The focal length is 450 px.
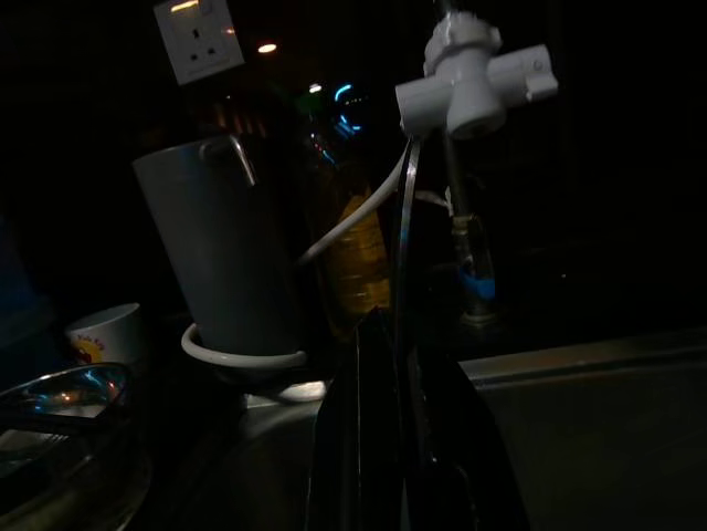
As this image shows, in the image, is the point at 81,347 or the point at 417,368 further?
the point at 81,347

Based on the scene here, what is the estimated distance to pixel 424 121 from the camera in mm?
247

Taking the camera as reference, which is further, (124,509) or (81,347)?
(81,347)

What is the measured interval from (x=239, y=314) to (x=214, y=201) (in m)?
0.11

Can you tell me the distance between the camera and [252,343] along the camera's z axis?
1.405ft

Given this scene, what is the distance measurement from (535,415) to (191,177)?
0.35 m

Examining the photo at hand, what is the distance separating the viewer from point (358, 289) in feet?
1.53

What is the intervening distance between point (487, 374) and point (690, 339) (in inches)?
6.49

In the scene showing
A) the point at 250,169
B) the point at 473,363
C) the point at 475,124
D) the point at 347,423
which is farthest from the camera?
the point at 473,363

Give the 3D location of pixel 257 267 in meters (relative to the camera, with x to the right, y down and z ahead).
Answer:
(-0.089, 0.009, 0.419)

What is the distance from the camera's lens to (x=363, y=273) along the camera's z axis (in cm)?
45.7

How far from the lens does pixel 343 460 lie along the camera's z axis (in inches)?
2.63

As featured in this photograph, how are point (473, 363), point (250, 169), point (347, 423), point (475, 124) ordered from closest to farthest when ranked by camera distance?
point (347, 423) < point (475, 124) < point (250, 169) < point (473, 363)

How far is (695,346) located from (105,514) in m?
0.45

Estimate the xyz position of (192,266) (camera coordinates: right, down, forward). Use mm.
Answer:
(-151, 8, 420)

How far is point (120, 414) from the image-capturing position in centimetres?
30.1

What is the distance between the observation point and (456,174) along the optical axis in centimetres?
40.3

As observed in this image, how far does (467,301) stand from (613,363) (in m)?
0.13

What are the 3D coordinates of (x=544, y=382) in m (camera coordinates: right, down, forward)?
(0.163, 0.107, 0.380)

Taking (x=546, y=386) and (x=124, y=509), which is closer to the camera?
(x=124, y=509)

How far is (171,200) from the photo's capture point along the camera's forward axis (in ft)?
1.31

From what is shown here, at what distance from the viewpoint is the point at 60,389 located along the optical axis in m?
0.35

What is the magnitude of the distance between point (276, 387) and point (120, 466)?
16.7 cm
